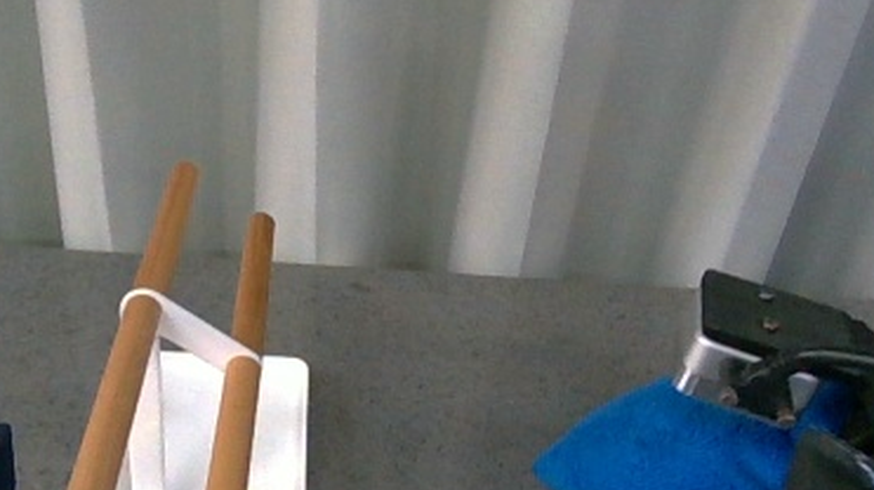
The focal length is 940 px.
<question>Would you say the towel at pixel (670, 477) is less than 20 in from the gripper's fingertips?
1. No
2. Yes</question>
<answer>2</answer>
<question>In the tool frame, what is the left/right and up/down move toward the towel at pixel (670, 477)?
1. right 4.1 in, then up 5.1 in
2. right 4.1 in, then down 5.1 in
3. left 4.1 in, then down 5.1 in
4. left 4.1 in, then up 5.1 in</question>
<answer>2</answer>
